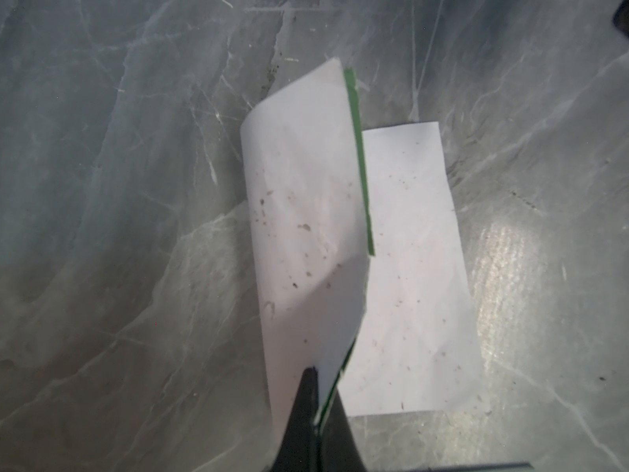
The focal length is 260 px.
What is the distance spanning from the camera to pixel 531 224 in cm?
12.2

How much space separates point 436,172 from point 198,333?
0.138 metres

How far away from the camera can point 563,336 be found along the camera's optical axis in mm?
120

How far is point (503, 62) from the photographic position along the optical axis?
124 mm

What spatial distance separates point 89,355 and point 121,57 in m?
0.148

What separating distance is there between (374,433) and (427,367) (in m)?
0.038

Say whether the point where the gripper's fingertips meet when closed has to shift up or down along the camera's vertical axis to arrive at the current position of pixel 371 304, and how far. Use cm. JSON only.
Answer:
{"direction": "up", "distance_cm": 1.8}

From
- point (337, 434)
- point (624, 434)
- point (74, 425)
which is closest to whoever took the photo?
point (337, 434)

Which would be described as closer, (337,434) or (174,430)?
(337,434)

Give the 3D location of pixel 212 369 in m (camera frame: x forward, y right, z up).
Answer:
(0.133, -0.051, -0.062)

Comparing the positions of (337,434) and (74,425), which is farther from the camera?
(74,425)

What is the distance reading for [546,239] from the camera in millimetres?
121

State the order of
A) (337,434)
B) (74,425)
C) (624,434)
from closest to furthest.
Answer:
1. (337,434)
2. (624,434)
3. (74,425)

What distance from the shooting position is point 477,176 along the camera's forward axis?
0.124 metres

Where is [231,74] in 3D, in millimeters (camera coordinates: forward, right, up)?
(136, -43, 78)

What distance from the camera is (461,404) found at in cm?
12.3

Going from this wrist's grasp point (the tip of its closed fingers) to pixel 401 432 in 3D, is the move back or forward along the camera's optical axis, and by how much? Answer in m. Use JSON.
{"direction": "forward", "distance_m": 0.029}

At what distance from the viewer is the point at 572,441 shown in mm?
118

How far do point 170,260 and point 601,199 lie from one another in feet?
0.685

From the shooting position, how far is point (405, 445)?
0.124 m

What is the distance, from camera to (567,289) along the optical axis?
12.0 centimetres

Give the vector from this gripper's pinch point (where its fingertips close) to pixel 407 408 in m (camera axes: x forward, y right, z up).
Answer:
(0.029, 0.042, -0.027)

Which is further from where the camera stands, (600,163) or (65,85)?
(65,85)

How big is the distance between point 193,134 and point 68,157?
0.229 feet

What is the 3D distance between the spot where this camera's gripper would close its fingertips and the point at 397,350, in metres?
0.048

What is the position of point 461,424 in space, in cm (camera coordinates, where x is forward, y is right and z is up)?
(12.2, 6.8, -8.2)

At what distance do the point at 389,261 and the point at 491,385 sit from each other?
7.0cm
